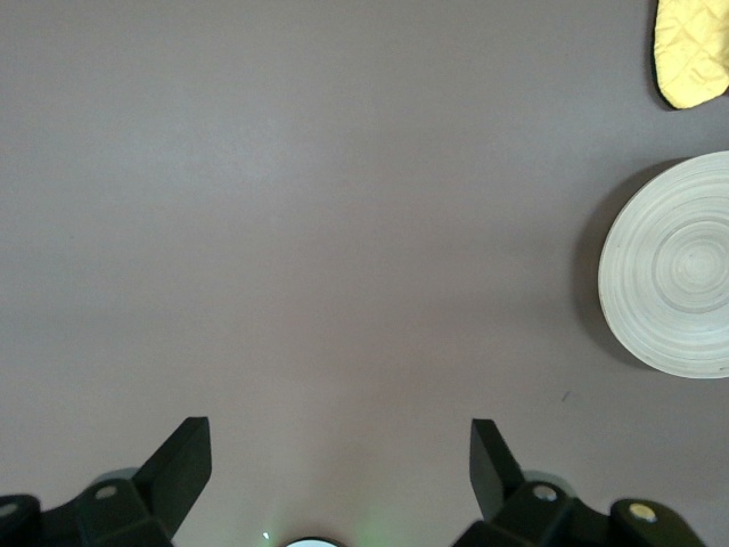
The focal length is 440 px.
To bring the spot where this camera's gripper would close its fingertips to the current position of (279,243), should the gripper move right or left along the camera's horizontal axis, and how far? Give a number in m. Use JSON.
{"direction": "left", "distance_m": 0.113}

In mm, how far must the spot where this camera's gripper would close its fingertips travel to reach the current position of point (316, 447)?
554

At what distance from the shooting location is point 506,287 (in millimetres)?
622

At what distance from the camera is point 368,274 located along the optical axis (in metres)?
0.62

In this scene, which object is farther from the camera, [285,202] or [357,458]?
[357,458]

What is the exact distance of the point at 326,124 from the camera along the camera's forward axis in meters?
0.58

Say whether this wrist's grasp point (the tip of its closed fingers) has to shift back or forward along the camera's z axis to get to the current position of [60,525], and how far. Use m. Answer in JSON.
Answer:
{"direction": "back", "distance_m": 0.064}

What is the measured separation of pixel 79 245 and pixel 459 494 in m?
0.68

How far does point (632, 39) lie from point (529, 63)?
13.2 centimetres

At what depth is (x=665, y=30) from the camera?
21.29 inches

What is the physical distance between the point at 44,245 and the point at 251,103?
361 millimetres

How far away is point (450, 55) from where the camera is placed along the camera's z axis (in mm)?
565

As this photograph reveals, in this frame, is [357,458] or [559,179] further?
[357,458]

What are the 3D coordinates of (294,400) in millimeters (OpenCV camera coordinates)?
(-111, 183, 663)

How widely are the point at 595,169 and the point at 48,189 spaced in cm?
75.1

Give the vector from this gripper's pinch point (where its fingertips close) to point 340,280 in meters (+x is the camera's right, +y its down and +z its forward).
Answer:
(-0.029, -0.059, 0.460)

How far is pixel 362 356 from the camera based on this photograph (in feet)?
2.12

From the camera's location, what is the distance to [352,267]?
62.0 centimetres

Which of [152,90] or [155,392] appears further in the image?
[155,392]

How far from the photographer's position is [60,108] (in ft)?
1.93

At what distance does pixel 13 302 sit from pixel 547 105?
2.636 feet

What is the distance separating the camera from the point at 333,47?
0.57 meters

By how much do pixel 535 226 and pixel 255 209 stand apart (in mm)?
386

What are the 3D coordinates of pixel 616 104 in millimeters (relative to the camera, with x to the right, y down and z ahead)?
(325, -228, 572)

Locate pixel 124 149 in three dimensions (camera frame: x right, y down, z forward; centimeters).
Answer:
(-33.2, -17.5, 59.7)
